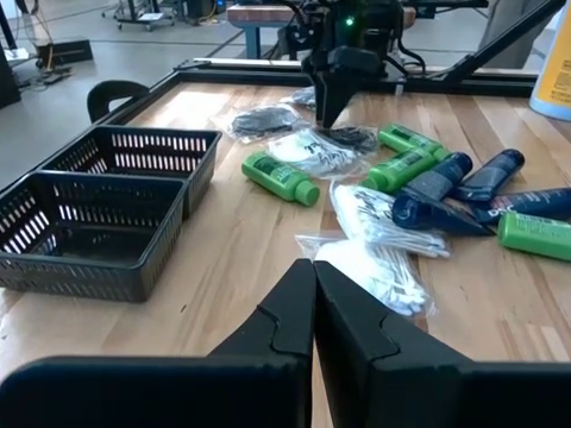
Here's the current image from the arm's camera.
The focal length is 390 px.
Pixel 17,307 appears at a camera distance of 12 inches.
The range from the camera to pixel 408,143 is 19 inches.
From the viewpoint of this photo, pixel 168,207 is 14 inches away.
Looking at pixel 300,333 and pixel 357,170, the camera sits closer to pixel 300,333.
The range from the camera to pixel 489,81 is 28 inches.
The distance between the lens and pixel 445,192 is 16 inches.
The segment joining pixel 445,192 and pixel 489,81 has a length of 17 inches.
